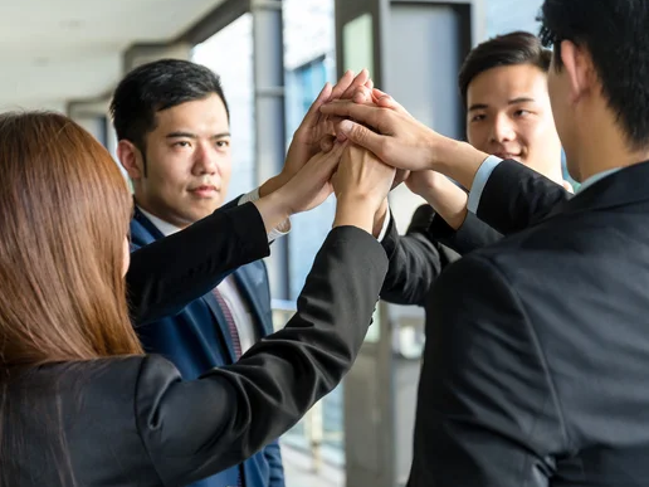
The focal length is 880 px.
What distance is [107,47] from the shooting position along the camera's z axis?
39.7 feet

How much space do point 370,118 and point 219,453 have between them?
76 cm

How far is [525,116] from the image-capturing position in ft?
6.41

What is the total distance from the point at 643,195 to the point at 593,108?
13 cm

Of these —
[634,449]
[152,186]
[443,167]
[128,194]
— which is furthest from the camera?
[152,186]

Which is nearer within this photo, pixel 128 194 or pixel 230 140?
pixel 128 194

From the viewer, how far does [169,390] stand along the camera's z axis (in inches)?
43.1

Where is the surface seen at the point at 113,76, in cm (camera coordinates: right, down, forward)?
(-345, -274, 1451)

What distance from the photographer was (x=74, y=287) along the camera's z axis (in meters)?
1.13

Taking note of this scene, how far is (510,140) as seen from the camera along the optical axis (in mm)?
1946

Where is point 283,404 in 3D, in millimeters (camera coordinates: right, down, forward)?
(-54, 211, 1159)

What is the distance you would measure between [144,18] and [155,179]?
863 cm

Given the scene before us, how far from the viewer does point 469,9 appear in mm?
4736

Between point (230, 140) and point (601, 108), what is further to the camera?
point (230, 140)

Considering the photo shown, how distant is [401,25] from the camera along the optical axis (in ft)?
15.5

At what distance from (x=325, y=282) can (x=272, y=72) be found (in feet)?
22.7

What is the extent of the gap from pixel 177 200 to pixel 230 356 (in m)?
0.46

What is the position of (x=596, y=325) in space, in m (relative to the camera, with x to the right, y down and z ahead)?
(0.30, 0.09, 0.96)

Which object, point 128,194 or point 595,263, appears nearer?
point 595,263

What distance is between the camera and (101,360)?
3.58 ft

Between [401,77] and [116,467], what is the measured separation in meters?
3.91

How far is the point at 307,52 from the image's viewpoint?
7205mm

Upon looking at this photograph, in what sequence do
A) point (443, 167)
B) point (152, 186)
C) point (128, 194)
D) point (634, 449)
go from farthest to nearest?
1. point (152, 186)
2. point (443, 167)
3. point (128, 194)
4. point (634, 449)
